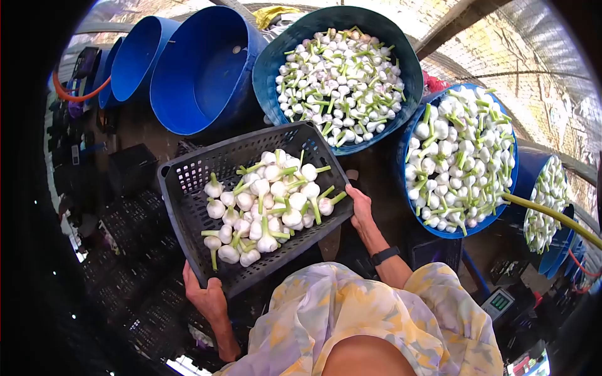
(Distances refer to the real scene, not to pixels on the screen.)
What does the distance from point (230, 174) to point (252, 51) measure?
0.47 meters

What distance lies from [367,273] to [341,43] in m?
0.88

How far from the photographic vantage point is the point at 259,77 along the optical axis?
1.997 feet

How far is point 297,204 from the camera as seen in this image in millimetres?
539

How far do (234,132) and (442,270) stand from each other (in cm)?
104.2

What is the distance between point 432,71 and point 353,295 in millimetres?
1190

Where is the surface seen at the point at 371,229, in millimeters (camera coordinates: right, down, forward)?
(126, 86, 449)

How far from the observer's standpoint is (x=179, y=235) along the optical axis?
11.03 inches

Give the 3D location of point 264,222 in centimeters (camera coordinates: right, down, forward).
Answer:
(-13.8, 7.0, 46.9)

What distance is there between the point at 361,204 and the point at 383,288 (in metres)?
0.32

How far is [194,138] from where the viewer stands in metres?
0.71

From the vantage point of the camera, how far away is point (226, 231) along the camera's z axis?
45.9 centimetres

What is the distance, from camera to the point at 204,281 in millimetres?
277

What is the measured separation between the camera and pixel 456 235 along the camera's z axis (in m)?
0.66

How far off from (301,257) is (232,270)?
0.899 ft

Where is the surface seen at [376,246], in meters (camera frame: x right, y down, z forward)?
(0.133, 0.122, 0.421)

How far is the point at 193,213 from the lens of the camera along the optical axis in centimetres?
46.4

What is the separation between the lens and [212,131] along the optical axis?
731 mm
